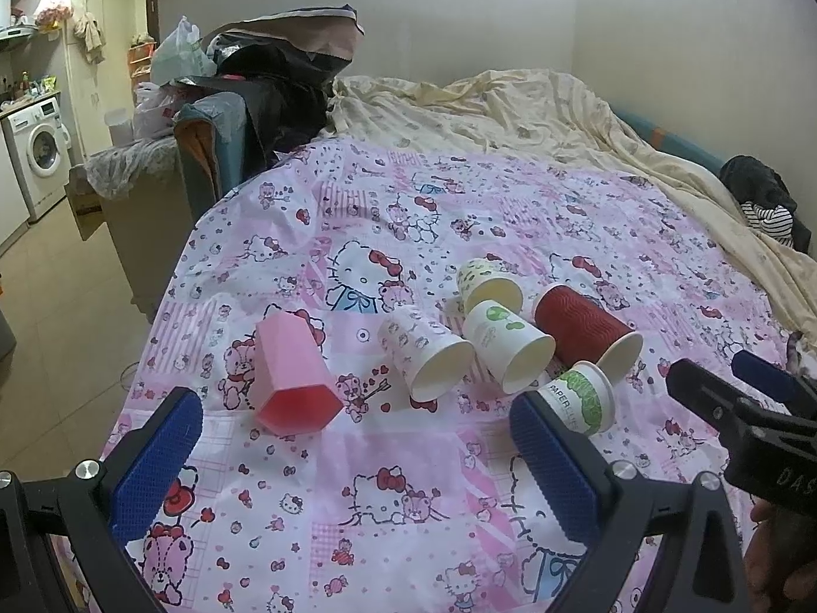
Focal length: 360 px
The red ribbed cup at 585,331 is fixed in place; which horizontal direction should the white patterned cup at 424,357 be shifted to reach it? right
The location of the pink faceted cup at 293,374: how do I move the pale yellow cup at 488,284 there, using the camera's left/right, up/down and forward/back? Answer in inches. 7.3 inches to the left / 2.7 inches down / 4.3 inches back
Is the white patterned cup at 424,357 narrow enough to go between the gripper's fingers at their full opening of 4.7 inches? yes
